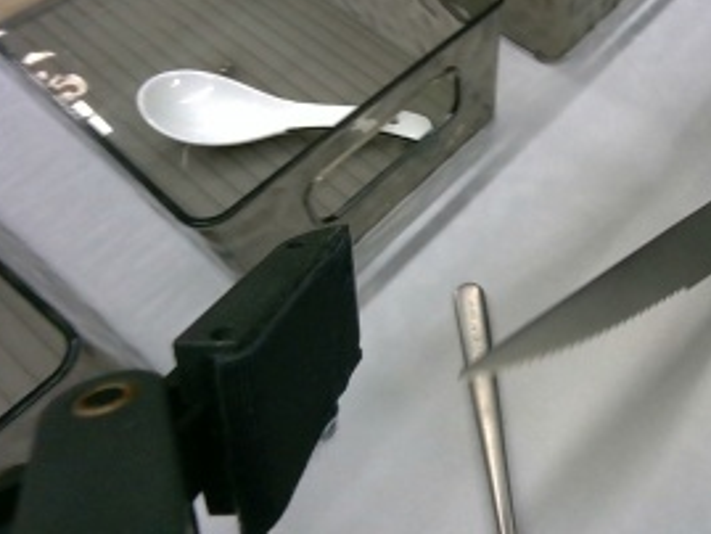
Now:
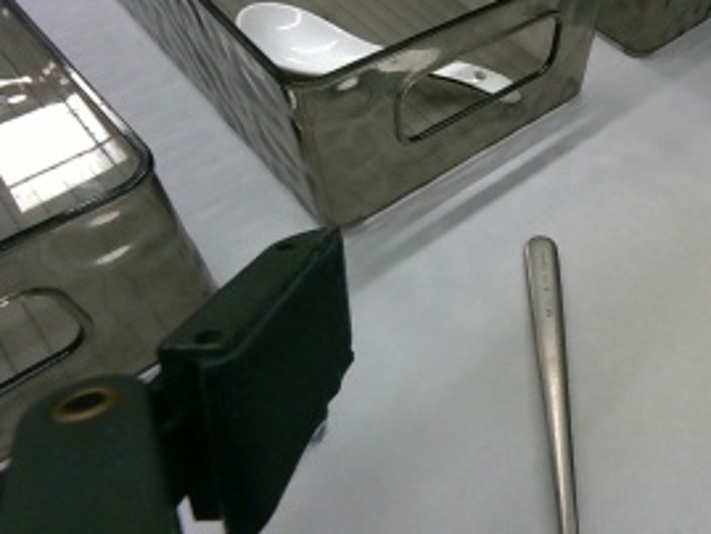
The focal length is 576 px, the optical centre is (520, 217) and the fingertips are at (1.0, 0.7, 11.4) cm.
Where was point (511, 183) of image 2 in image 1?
[436, 228]
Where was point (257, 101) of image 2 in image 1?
[177, 196]
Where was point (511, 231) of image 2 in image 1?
[440, 280]
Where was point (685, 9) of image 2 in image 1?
[591, 7]
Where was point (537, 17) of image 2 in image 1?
[434, 78]
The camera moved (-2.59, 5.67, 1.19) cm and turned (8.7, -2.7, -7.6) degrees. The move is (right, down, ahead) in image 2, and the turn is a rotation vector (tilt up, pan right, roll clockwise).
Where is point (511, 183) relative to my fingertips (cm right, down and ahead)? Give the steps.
Match in image 1: (436, 228)
Lens distortion: small
With the camera's turn undone = (436, 228) rotated by (-8.7, 2.7, 7.6) degrees = (456, 306)
Disparity in y = 306 - 183 = 123 px
Pixels from centre = 306 - 217 = 89 px
Depth = (focal length * move down - pixels from centre * move ahead) / disparity = (576 * 5.67 - 89 * 1.19) / 123 = (3265.92 - 105.91) / 123 = 3160.01 / 123 = 25.7 cm
Right of the camera = (x - centre x) * depth / focal length = (511 - 520) * 25.7 / 576 = -0.4 cm
Down from the camera = (y - centre y) * depth / focal length = (183 - 217) * 25.7 / 576 = -1.5 cm
Offset = (right, down, depth) - fingertips = (-0.4, -1.5, 25.7) - (1.0, 0.7, 11.4) = (-1.4, -2.2, 14.3) cm
Between the fingers? no
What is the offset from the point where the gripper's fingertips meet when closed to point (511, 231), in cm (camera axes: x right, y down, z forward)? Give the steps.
Match in image 1: (440, 280)
Lens distortion: small
With the camera's turn undone = (440, 280) rotated by (-8.7, 2.7, 7.6) degrees = (452, 360)
Disparity in y = 360 - 231 = 129 px
Pixels from centre = 360 - 217 = 143 px
Depth = (focal length * move down - pixels from centre * move ahead) / disparity = (576 * 5.67 - 143 * 1.19) / 129 = (3265.92 - 170.17) / 129 = 3095.75 / 129 = 24.0 cm
Right of the camera = (x - centre x) * depth / focal length = (511 - 520) * 24.0 / 576 = -0.4 cm
Down from the camera = (y - centre y) * depth / focal length = (231 - 217) * 24.0 / 576 = 0.6 cm
Offset = (right, down, depth) - fingertips = (-0.4, 0.6, 24.0) - (1.0, 0.7, 11.4) = (-1.4, -0.1, 12.6) cm
Between the fingers? no
